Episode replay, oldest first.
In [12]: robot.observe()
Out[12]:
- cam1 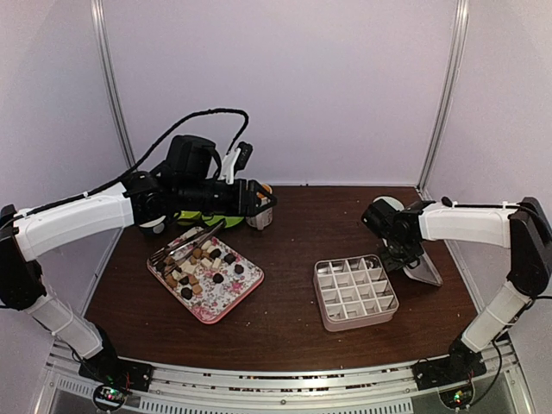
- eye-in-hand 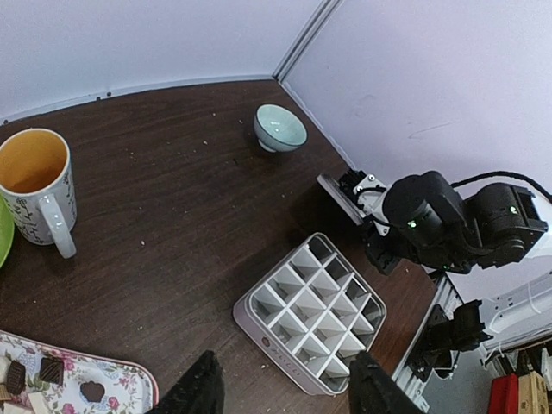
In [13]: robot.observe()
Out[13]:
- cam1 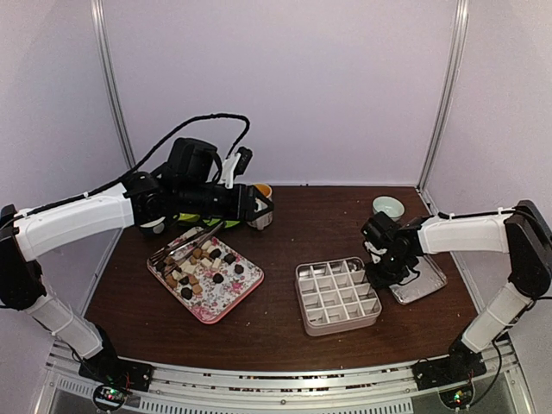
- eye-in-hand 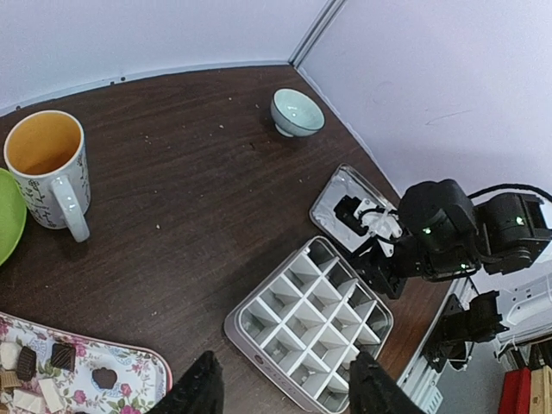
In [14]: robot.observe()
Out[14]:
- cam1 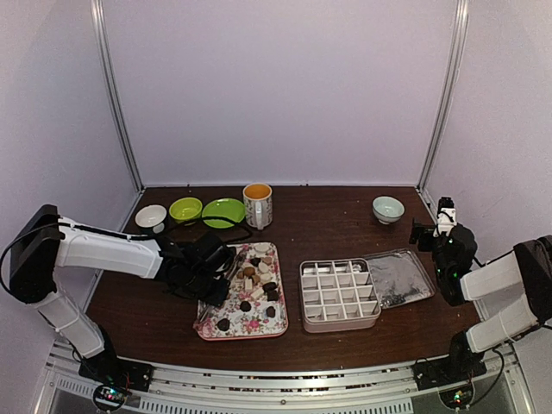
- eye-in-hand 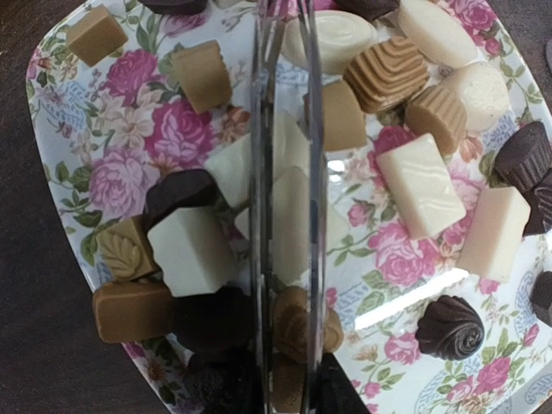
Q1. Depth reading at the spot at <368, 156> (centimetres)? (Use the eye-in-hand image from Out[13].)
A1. 66.9

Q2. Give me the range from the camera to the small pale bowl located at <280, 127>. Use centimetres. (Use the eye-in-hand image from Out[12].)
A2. 58.2

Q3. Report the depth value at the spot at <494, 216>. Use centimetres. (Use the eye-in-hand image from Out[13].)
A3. 25.5

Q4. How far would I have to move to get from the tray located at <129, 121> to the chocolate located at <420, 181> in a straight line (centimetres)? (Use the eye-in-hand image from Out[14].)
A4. 11.5

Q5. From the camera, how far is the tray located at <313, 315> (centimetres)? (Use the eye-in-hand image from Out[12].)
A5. 38.8

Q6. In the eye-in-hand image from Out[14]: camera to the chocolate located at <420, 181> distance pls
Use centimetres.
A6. 9.1

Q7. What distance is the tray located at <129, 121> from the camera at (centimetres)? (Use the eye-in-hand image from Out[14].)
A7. 10.6

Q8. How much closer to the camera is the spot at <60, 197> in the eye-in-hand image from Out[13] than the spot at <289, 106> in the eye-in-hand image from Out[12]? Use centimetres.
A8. 49.2

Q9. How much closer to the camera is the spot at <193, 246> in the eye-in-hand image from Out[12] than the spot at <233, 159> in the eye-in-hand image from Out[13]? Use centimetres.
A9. 7.7

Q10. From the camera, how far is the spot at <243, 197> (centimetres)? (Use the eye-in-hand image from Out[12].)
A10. 48.3

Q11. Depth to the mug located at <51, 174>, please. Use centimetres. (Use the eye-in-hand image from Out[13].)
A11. 20.4

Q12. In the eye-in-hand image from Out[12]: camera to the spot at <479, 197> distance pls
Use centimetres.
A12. 26.9

